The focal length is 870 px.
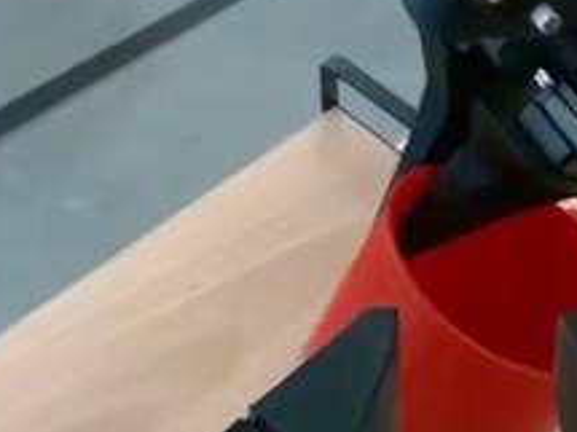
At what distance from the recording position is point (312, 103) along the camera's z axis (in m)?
1.77

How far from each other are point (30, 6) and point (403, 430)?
1890 mm

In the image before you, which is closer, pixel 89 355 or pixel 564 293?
pixel 564 293

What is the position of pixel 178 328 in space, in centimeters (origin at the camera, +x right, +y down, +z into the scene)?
(-4.4, 4.6, 37.1)

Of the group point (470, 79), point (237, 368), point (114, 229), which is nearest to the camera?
point (470, 79)

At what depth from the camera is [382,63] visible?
182.8 centimetres

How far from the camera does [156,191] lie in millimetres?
1635

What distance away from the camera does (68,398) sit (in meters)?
0.35

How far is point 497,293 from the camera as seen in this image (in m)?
0.30

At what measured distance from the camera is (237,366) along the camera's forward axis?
35.8 cm

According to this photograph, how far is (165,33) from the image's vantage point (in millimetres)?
1909

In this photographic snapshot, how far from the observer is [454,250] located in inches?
11.48

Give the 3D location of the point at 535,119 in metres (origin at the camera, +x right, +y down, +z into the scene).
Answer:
(0.070, -0.027, 0.240)

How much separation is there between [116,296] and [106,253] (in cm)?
119.0

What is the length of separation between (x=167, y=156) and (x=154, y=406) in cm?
136.1

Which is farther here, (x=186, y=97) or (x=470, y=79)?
(x=186, y=97)

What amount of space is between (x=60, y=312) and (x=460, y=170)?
19.4 centimetres
